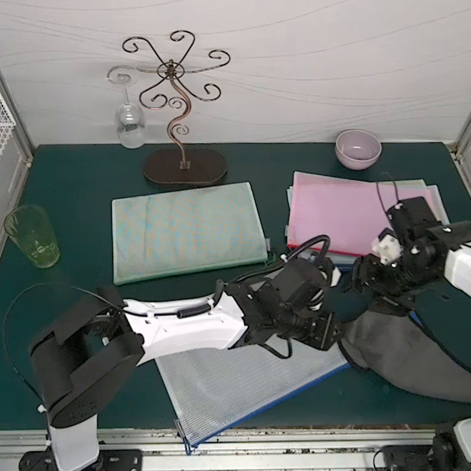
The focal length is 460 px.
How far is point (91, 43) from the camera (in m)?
1.02
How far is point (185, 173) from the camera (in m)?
1.17
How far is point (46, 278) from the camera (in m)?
1.00
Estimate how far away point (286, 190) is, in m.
1.15
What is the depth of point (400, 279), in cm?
72.4
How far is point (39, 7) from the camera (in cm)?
95.9
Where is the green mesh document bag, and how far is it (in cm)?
(202, 230), 103.5 cm
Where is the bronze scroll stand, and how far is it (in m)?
(179, 166), 1.177 m
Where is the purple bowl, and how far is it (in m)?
(356, 149), 1.197 m
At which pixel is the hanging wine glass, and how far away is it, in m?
(130, 119), 0.980 m
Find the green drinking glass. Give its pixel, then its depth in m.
(29, 227), 0.963 m
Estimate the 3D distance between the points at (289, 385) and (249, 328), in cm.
30.9
